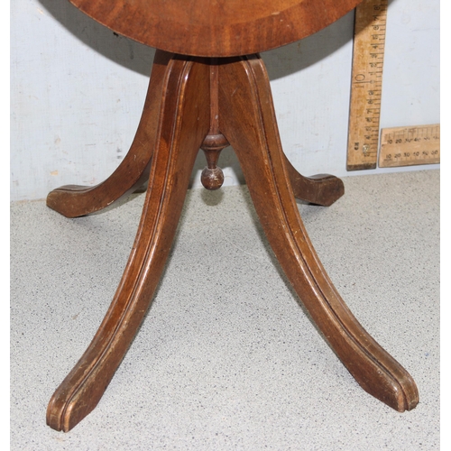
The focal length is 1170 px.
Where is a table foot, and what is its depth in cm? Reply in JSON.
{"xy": [147, 244], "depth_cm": 103.6}
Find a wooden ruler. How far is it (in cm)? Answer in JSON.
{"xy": [409, 146], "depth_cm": 142.4}
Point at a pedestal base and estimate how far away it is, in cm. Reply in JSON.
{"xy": [169, 179], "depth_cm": 102.9}
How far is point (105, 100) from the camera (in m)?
1.319
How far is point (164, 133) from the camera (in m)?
1.025
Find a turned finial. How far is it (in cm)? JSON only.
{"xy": [212, 158], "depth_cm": 108.2}
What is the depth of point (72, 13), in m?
1.270
